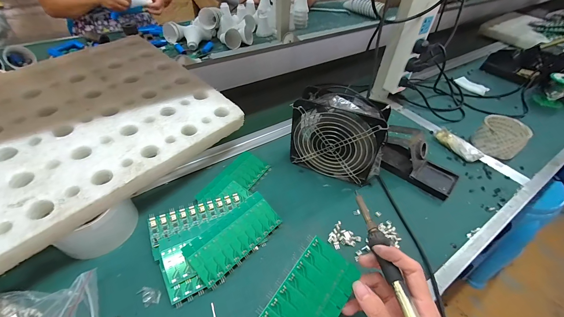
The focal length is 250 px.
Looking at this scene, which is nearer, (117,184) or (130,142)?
(117,184)

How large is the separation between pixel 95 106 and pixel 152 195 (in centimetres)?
18.1

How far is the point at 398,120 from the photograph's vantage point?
2.033 ft

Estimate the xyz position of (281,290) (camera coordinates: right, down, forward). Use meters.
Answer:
(-0.001, 0.131, 0.243)

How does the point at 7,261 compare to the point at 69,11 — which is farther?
the point at 69,11

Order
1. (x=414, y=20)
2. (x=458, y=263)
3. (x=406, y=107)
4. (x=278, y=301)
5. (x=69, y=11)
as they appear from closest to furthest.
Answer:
(x=278, y=301)
(x=458, y=263)
(x=414, y=20)
(x=406, y=107)
(x=69, y=11)

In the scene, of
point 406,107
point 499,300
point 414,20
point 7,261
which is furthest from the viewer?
point 499,300

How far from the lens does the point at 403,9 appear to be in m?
0.53

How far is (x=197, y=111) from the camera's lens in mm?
443

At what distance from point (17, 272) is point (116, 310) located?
0.15 meters

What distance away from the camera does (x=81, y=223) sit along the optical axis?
1.056 feet

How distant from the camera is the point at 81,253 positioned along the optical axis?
0.34 m

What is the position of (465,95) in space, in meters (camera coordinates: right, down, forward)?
(0.515, -0.177, 0.691)

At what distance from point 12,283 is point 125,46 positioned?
465mm

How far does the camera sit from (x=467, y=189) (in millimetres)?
461

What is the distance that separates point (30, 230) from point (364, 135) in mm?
444

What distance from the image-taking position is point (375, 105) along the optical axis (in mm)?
394

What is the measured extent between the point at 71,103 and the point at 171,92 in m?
0.16

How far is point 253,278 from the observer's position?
0.34 meters

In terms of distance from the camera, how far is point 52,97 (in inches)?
16.98

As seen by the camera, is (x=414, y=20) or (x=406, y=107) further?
(x=406, y=107)

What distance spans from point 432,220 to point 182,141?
0.43 meters

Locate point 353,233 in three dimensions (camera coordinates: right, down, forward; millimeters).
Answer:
(111, 118, 385)
